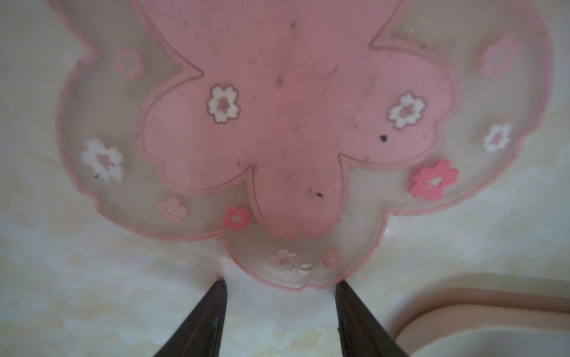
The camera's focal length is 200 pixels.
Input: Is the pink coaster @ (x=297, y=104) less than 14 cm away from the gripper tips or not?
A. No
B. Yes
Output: B. Yes
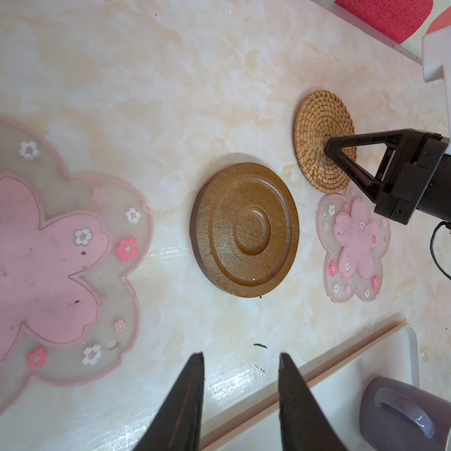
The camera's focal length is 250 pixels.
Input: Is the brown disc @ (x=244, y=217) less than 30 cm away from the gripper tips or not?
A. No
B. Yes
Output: B. Yes
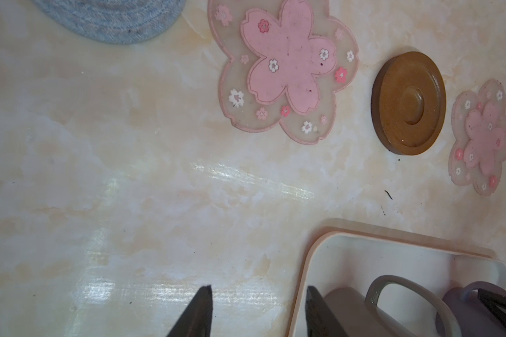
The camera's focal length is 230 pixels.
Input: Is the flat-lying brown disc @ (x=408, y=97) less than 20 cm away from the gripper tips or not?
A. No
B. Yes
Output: A. No
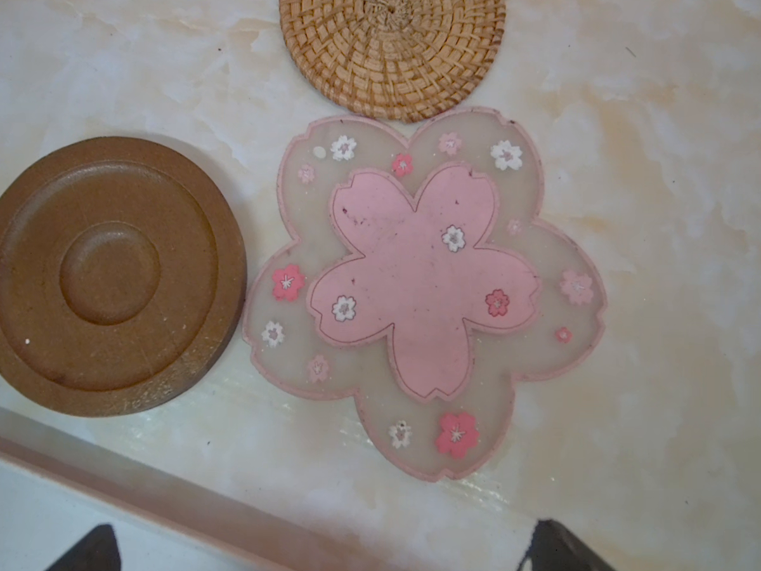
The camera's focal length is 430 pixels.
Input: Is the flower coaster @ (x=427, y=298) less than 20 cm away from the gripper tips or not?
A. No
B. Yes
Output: B. Yes
